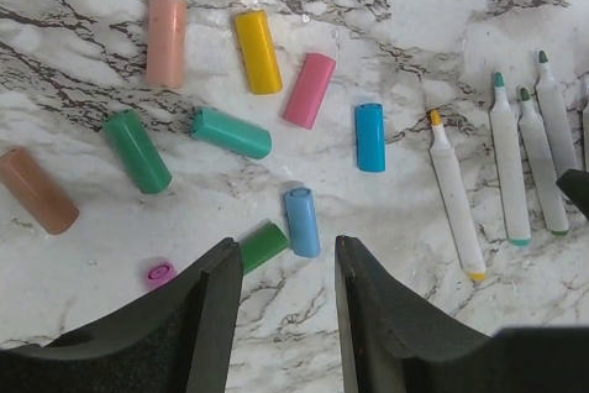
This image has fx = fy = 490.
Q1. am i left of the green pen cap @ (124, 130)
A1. No

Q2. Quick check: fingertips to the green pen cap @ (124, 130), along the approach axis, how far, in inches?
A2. 1.6 in.

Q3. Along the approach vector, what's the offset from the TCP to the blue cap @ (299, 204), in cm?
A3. 4.9 cm forward.

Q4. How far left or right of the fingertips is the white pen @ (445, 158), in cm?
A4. From here, 7.6 cm to the right.

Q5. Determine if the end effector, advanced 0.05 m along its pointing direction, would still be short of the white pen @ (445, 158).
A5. Yes

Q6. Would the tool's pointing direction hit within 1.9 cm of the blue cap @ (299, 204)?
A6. No

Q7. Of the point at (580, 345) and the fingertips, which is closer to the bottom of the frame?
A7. The point at (580, 345) is nearer the bottom of the frame than the fingertips.

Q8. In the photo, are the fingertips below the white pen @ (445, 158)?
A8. Yes.

